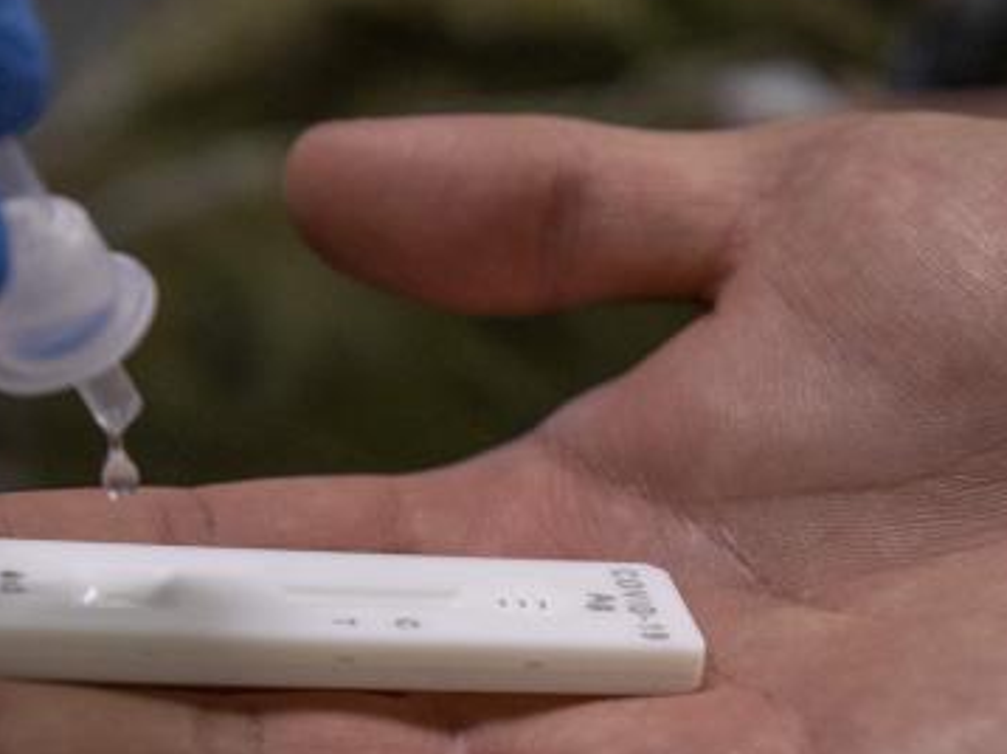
**Taking depth into account, what's the distance between the white plastic casing at (322, 623) and the plastic dropper bottle at (63, 305), in m? A rough figure will do.**
The distance is about 0.04 m.

**For this image, determine the depth of the white plastic casing at (322, 623). (Unit: m) A rough figure will do.**
About 0.29 m from the camera.

